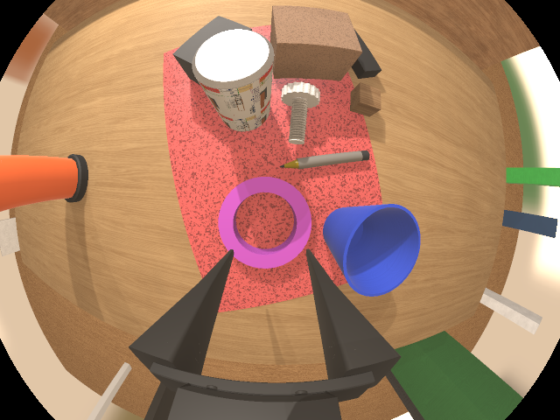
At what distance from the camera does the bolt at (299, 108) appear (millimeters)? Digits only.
203

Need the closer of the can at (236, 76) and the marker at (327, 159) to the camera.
can

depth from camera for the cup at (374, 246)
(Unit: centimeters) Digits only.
22.5

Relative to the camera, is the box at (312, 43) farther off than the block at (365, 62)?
nope

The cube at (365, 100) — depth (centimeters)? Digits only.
20.6

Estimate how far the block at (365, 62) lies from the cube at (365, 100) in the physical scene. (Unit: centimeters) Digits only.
7.8

